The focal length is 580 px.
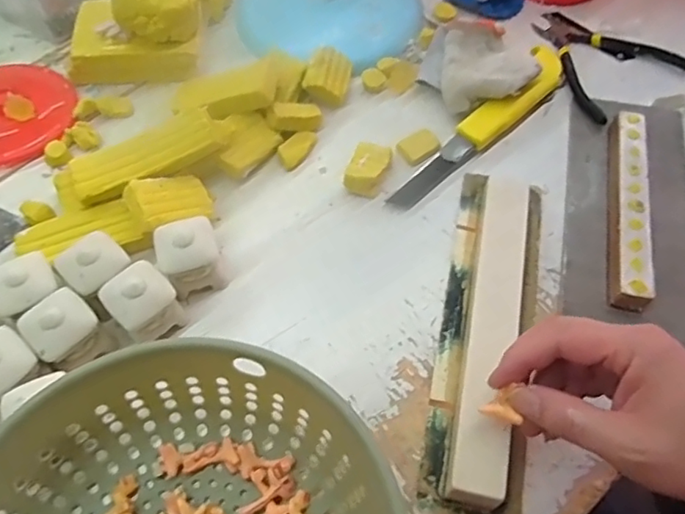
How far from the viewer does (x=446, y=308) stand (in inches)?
16.78

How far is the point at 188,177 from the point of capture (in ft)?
1.503

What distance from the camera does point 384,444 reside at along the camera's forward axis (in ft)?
1.242

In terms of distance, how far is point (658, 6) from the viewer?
1.983ft

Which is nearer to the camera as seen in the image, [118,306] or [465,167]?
[118,306]

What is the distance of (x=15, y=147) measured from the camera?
49.9 cm

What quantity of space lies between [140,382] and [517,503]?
239 millimetres

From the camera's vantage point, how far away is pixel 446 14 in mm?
583

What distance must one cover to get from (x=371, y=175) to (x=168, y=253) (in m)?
0.170

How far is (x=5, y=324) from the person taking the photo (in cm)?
37.0

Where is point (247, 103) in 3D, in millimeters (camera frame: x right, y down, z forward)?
(-78, -125, 472)

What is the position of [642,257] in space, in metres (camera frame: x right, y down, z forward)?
(0.218, 0.000, 0.424)

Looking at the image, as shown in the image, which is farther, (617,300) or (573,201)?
(573,201)

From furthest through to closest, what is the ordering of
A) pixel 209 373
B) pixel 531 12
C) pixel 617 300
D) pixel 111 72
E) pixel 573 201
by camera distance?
pixel 531 12, pixel 111 72, pixel 573 201, pixel 617 300, pixel 209 373

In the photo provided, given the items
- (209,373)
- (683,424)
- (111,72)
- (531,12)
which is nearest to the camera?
(683,424)

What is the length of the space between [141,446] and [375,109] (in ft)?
1.109

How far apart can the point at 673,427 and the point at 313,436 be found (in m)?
0.192

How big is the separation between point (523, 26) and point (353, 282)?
34.4 cm

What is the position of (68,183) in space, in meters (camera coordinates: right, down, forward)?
(-0.210, -0.056, 0.443)

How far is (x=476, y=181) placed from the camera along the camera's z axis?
1.574 feet

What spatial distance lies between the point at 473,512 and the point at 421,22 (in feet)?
1.506

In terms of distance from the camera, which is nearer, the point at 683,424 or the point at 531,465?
the point at 683,424

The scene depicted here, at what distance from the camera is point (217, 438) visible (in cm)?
37.3
